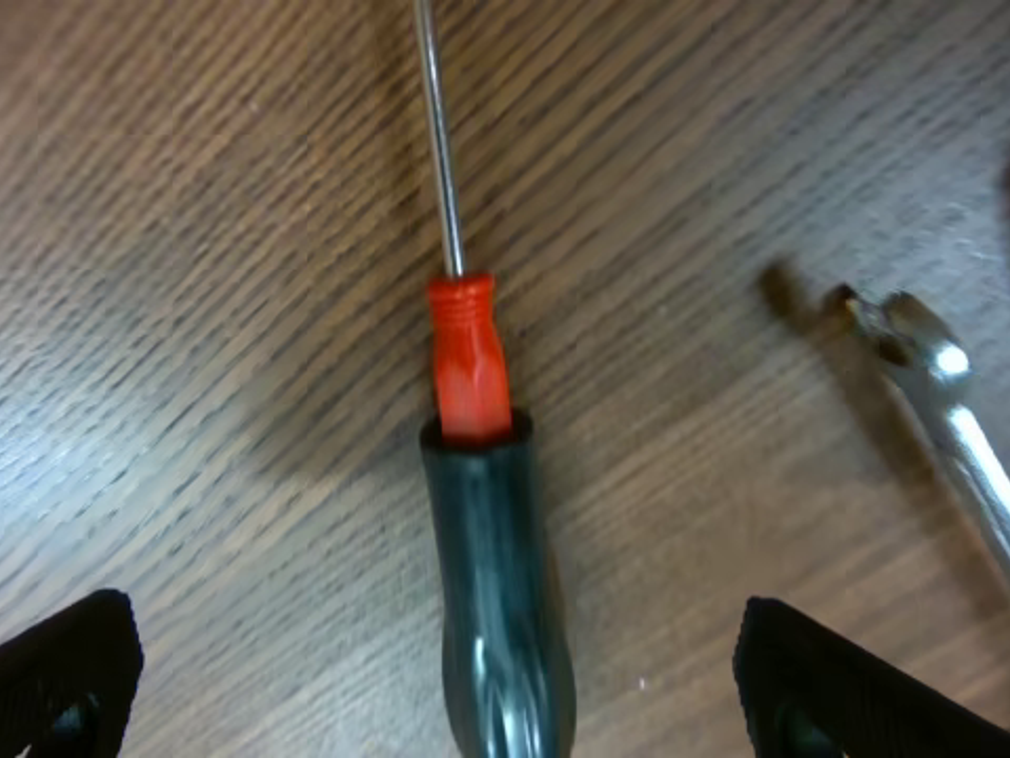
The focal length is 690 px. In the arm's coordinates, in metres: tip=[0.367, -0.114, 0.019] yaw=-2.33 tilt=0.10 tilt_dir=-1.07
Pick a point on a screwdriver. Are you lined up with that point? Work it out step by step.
Screwdriver: pixel (485, 506)
Where the gripper would land: (431, 557)
Offset right in the picture ≈ 0.009 m
Offset up in the picture ≈ 0.011 m
Picture right, in the arm's axes = (cos(yaw), sin(yaw)) = (cos(-2.33), sin(-2.33)) = (-0.688, -0.725)
Picture up, in the arm's axes = (-sin(yaw), cos(yaw)) = (0.725, -0.688)
Move = offset right × picture right + offset up × picture up = 0.009 × (-0.688, -0.725) + 0.011 × (0.725, -0.688) = (0.002, -0.014) m
Target = tip + move = (0.367, -0.114) + (0.002, -0.014) = (0.369, -0.128) m
Length of the move = √(0.002² + (-0.014)²) = 0.014 m
Lined up (within 0.02 m)? 0.014 < 0.02, so yes
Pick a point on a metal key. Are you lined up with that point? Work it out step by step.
Metal key: pixel (968, 485)
Where the gripper would land: (431, 557)
Offset right in the picture ≈ 0.089 m
Offset up in the picture ≈ 0.010 m
Picture right, in the arm's axes = (cos(yaw), sin(yaw)) = (cos(-2.33), sin(-2.33)) = (-0.688, -0.725)
Picture up, in the arm's axes = (-sin(yaw), cos(yaw)) = (0.725, -0.688)
Move = offset right × picture right + offset up × picture up = 0.089 × (-0.688, -0.725) + 0.010 × (0.725, -0.688) = (-0.054, -0.071) m
Target = tip + move = (0.367, -0.114) + (-0.054, -0.071) = (0.313, -0.185) m
Length of the move = √((-0.054)² + (-0.071)²) = 0.089 m
Lined up (within 0.02 m)? 0.089 ≥ 0.02, so no
